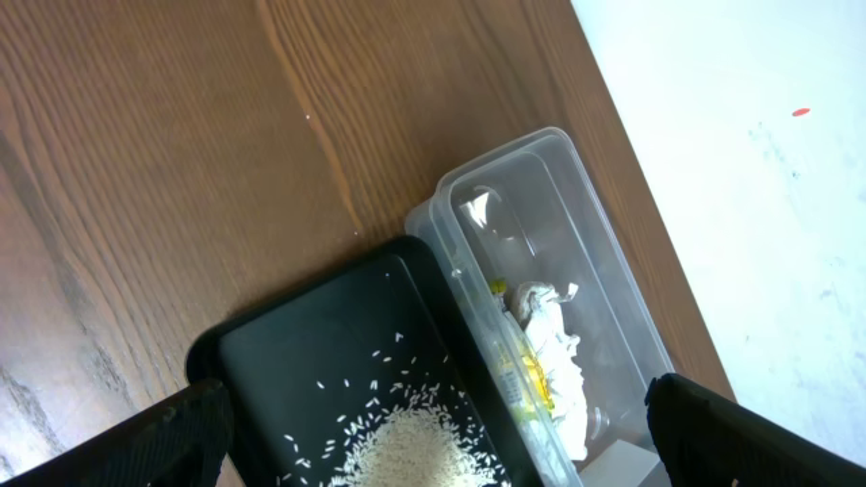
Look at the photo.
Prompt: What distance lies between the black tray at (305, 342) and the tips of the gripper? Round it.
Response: approx. 26 cm

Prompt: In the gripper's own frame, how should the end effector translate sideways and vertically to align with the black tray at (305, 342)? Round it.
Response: left by 10 cm; down by 14 cm

